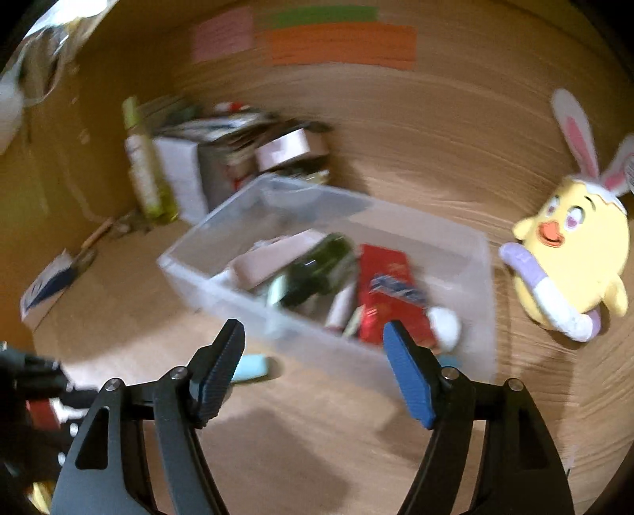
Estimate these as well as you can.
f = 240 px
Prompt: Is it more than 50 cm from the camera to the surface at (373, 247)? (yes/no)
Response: no

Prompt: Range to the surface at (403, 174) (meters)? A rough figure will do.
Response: 0.31 m

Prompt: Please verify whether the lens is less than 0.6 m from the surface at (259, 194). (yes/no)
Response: yes

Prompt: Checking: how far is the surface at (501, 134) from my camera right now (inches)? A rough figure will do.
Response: 8 in

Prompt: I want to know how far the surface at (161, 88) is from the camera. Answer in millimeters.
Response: 335 mm

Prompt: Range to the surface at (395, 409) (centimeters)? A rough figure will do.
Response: 16 cm

